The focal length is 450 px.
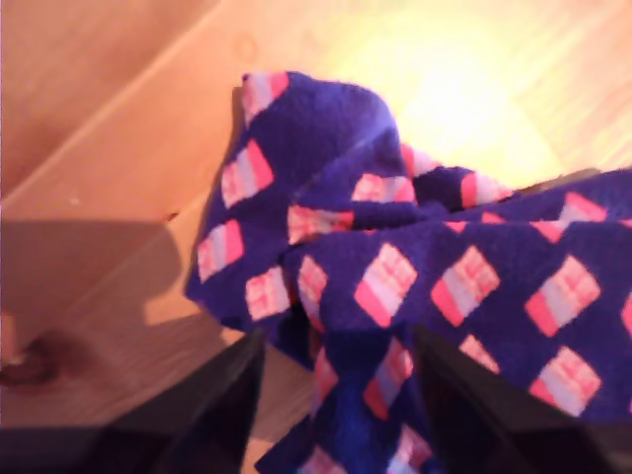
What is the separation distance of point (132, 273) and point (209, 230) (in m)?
0.038

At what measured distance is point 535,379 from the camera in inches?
5.53

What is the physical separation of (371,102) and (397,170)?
0.028 meters

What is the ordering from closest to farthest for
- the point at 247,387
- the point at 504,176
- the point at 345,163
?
1. the point at 247,387
2. the point at 345,163
3. the point at 504,176

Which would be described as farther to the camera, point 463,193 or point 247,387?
point 463,193

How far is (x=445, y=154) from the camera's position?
18.4 centimetres

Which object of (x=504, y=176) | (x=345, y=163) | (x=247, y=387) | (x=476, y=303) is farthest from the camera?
(x=504, y=176)

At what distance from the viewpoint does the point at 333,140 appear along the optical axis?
0.531 feet

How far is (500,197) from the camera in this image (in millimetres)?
177

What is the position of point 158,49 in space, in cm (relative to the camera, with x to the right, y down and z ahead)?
(-6.4, -7.5, 17.0)

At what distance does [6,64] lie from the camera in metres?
0.168

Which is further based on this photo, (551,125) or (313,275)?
(551,125)

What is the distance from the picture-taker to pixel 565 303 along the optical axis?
0.451 feet

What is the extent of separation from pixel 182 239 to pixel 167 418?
112 mm

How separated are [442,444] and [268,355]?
104 mm

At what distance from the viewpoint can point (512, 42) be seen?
178mm

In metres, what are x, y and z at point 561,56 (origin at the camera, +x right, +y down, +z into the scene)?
(0.094, -0.076, 0.180)

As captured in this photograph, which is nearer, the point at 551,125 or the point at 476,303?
the point at 476,303

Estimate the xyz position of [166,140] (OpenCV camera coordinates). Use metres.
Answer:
(-0.063, -0.042, 0.177)

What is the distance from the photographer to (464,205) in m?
0.177

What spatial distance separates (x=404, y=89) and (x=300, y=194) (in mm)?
60

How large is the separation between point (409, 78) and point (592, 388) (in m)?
0.127

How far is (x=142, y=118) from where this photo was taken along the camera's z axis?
17.5cm
